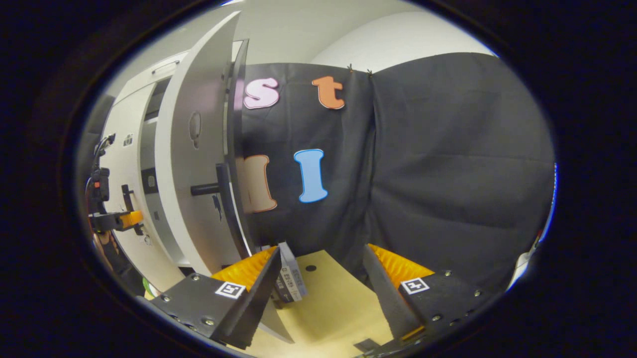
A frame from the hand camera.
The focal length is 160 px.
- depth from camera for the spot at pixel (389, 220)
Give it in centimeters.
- About 69.7 cm.
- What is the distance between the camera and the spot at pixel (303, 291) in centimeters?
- About 45.2 cm.
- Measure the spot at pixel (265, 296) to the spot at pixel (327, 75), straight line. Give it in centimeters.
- About 98.3 cm.
